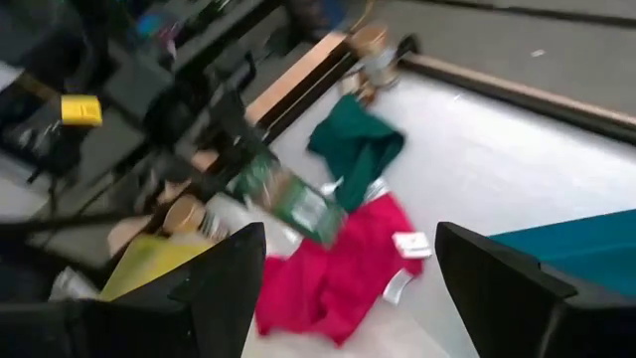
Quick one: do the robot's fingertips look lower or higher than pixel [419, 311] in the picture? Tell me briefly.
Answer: In the picture, the robot's fingertips appear higher than pixel [419, 311].
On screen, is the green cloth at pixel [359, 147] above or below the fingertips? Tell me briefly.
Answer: The green cloth at pixel [359, 147] appears above the fingertips in the picture.
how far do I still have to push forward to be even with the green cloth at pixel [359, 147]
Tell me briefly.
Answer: Approx. 429 millimeters.
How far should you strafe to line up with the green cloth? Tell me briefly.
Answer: Something like 46 millimeters to the right.
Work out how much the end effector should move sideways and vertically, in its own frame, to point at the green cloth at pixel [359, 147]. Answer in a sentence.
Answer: The gripper should go 46 millimeters to the right and 84 millimeters down.
